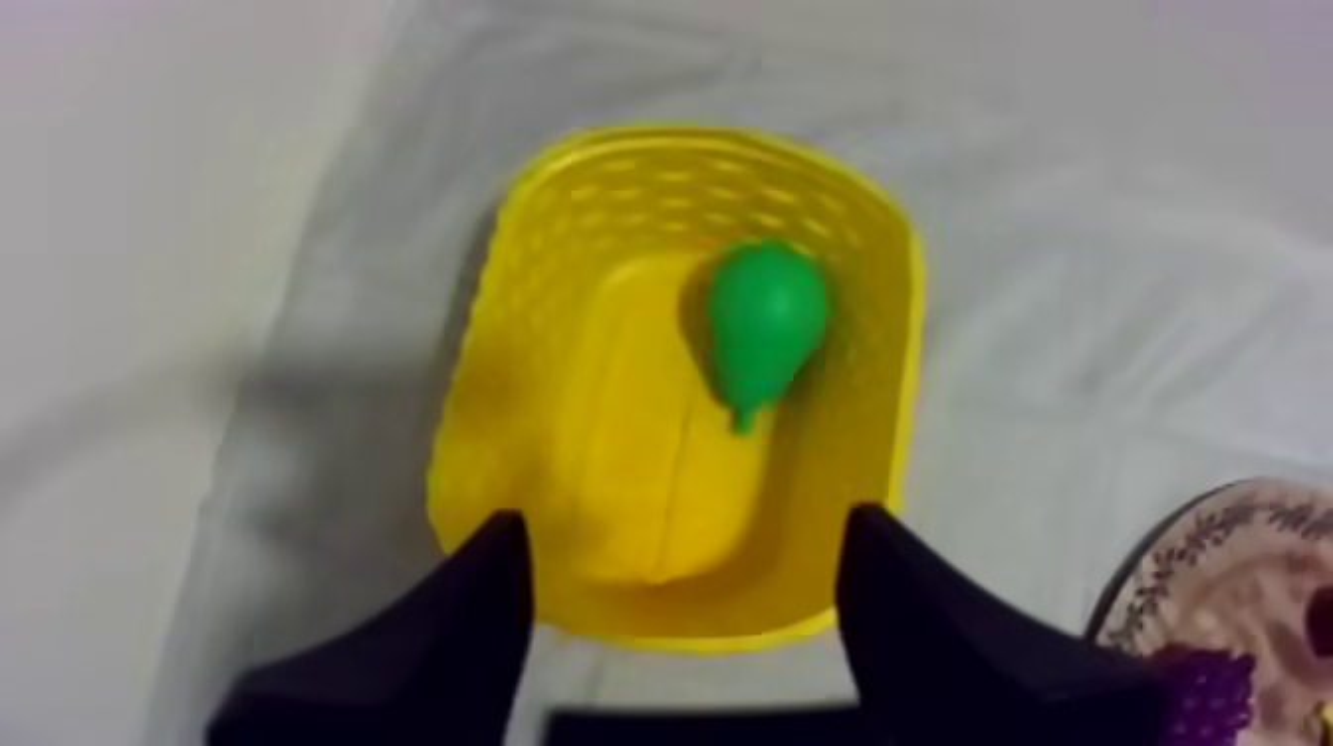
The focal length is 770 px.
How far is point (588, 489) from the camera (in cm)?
41.5
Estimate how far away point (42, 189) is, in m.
0.249
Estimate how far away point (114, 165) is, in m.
0.291
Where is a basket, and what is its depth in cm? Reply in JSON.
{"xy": [683, 510], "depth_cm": 41.0}
